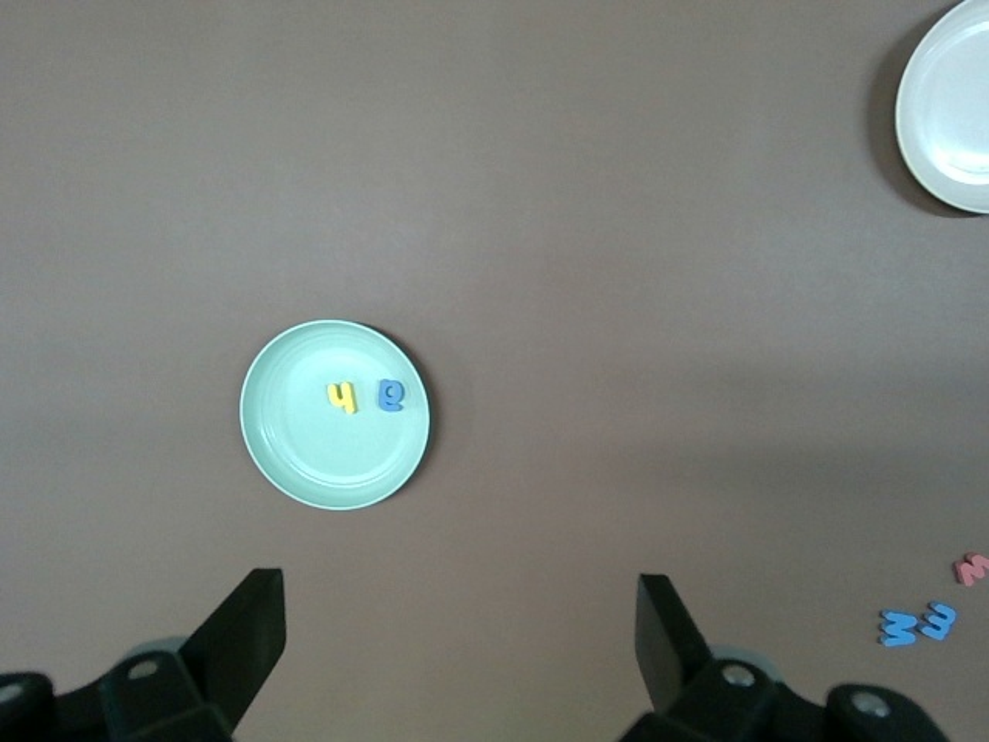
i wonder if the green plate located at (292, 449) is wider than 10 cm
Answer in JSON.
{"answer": true}

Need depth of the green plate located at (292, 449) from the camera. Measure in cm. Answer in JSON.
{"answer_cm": 64.4}

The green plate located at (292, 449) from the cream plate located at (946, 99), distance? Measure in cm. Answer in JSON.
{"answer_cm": 73.3}

